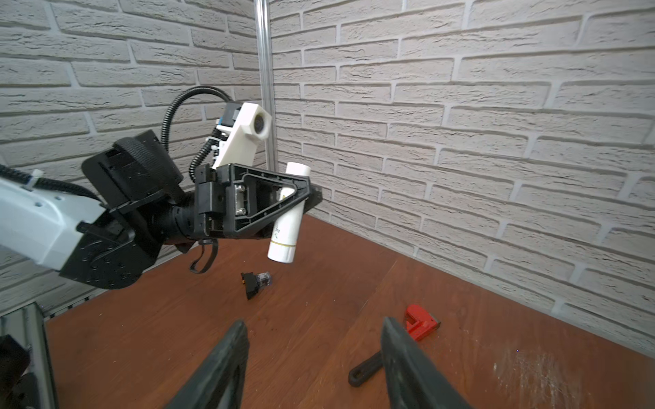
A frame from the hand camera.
**From this vantage point, how far off is point <219, 66>, in inches?**
approximately 28.4 inches

**Camera-to-point <241, 33> range, in inches?**
approximately 29.6 inches

**For point <316, 81> and point <568, 168>, which is farther from the camera?**
point <316, 81>

**Along the viewing direction, how far away is point <511, 20>, in inches?**
approximately 17.0 inches

**Please report the distance between the lens and point <557, 24>. In inches, please.**
approximately 15.8 inches

**Checking: how far is point <274, 320> from my camera right now, in inches?**
approximately 19.5 inches

**What is the true 3D distance from point <511, 20> to point <316, 81>, in inches?**
approximately 19.1 inches

